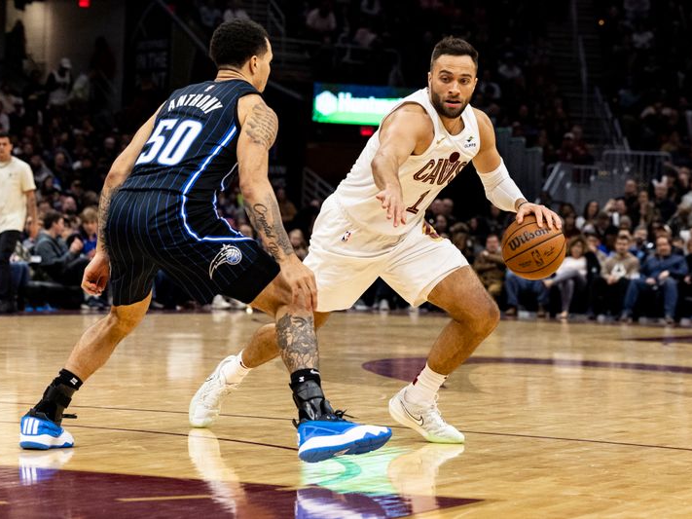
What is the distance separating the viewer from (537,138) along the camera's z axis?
2363cm

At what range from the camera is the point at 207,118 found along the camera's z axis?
4805 mm

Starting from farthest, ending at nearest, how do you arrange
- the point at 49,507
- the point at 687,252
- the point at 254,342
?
the point at 687,252 → the point at 254,342 → the point at 49,507

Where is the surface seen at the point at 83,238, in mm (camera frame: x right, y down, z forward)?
(-3442, -280, 15954)

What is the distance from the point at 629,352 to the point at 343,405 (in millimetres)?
5225

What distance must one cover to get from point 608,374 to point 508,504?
5.16m

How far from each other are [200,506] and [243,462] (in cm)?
90

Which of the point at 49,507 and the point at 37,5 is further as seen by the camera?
the point at 37,5

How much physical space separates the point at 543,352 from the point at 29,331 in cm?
481

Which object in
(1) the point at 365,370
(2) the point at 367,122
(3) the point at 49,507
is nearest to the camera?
(3) the point at 49,507

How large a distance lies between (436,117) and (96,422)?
2.12m

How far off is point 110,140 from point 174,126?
17187 mm

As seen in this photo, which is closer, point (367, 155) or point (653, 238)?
point (367, 155)

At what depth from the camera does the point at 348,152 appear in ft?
81.6

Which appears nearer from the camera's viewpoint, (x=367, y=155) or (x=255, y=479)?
(x=255, y=479)

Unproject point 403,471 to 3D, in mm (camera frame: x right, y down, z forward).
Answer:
(217, 803, 4628)

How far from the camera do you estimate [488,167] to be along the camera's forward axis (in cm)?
606

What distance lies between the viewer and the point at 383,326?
46.8 feet

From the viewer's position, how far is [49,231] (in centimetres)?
1560

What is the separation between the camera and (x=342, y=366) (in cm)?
907

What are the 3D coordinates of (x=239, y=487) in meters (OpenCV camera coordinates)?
(-0.36, 0.78, 4.16)

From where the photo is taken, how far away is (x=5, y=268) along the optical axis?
13.7 metres

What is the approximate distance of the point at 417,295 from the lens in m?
5.74
